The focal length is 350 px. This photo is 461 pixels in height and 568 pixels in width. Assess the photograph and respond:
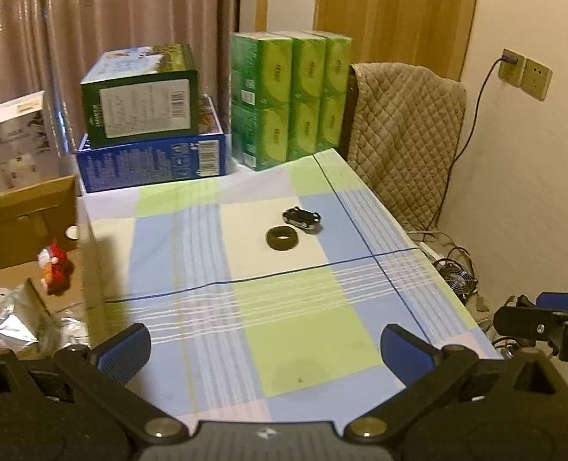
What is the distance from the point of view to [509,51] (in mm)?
712

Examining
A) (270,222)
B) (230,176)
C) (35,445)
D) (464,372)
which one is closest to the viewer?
(35,445)

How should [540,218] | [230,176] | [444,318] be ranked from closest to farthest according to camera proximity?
[444,318] → [230,176] → [540,218]

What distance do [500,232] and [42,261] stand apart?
3.589 feet

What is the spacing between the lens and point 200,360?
0.373 m

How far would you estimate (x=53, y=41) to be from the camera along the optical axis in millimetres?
1079

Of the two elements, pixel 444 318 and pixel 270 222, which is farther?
pixel 270 222

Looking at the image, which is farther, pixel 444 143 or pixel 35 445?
pixel 444 143

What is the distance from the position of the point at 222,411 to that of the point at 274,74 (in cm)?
54.4

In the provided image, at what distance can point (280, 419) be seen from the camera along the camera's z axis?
0.327 metres

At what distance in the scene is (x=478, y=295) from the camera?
909mm

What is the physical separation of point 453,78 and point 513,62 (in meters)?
0.224

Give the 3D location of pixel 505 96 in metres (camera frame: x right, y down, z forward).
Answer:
(0.617, -0.375, 0.776)

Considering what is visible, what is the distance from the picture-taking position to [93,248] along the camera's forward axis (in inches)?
17.09

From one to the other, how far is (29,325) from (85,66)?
1427 millimetres

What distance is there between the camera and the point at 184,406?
326 millimetres

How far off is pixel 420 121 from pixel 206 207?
2.162 ft

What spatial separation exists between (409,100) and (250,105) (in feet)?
1.556

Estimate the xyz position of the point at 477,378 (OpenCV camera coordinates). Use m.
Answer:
(0.052, 0.038, 0.076)

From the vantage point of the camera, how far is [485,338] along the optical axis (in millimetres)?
418

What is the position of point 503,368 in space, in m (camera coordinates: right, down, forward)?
(0.059, 0.036, 0.075)

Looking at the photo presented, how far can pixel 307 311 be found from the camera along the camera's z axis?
446 mm
